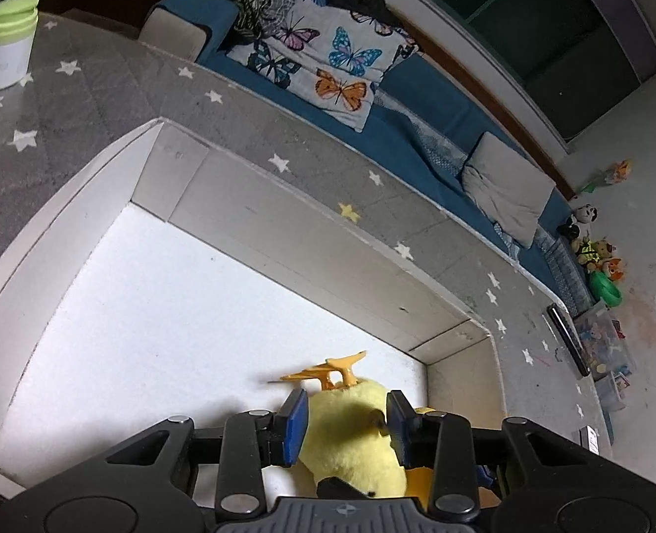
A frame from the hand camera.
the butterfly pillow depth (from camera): 1.241 metres.
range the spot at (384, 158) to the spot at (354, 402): 1.329 metres.
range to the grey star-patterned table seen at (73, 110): 0.228 metres.
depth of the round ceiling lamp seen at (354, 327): Not in this picture.
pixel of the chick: (351, 437)
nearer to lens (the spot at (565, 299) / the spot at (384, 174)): The spot at (384, 174).
